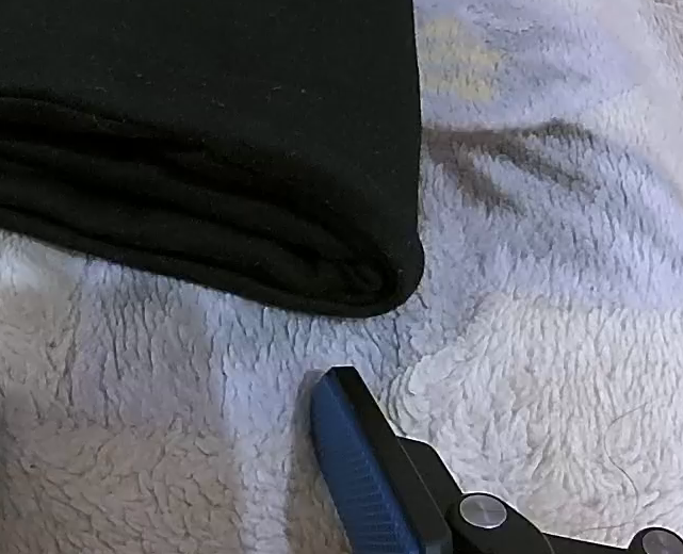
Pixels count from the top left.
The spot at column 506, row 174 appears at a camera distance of 156 mm.
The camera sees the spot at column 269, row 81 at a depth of 122 mm.
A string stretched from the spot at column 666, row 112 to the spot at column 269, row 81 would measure 131 mm.
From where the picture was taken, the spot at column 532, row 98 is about 174 mm away.
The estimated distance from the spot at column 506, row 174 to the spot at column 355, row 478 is 89 mm.
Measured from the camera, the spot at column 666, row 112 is 181 mm away.
